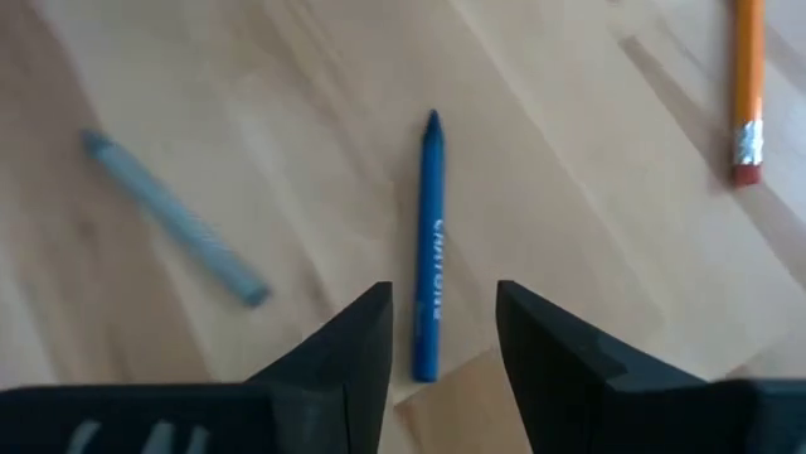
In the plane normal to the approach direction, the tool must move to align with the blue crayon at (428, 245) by 0.5 cm left and 0.3 cm up.
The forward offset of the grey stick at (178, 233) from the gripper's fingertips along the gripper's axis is 3.3 cm.
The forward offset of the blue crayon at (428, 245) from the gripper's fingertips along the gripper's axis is 2.7 cm.
